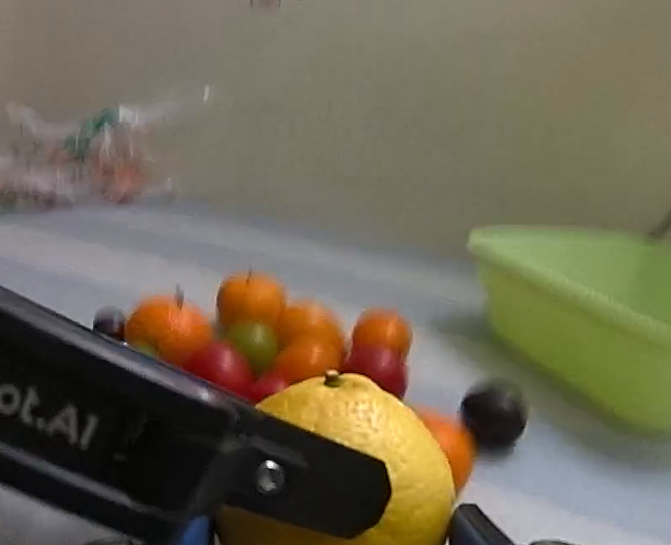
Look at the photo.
From this vantage point, how far off is point x=440, y=350 in inches?
Around 12.8 inches.

From this vantage point, how far off is point x=585, y=458 in inches?
Around 9.0 inches.

From this vantage point, how far off is point x=264, y=62 in inches?
Around 22.8 inches.

